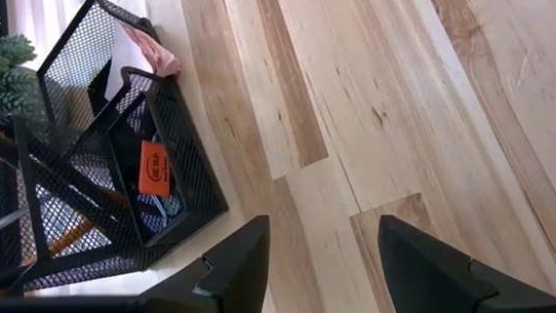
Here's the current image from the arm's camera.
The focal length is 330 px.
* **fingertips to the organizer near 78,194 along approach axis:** 4.1 inches
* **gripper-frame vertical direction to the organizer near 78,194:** Down
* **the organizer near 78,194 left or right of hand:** Left
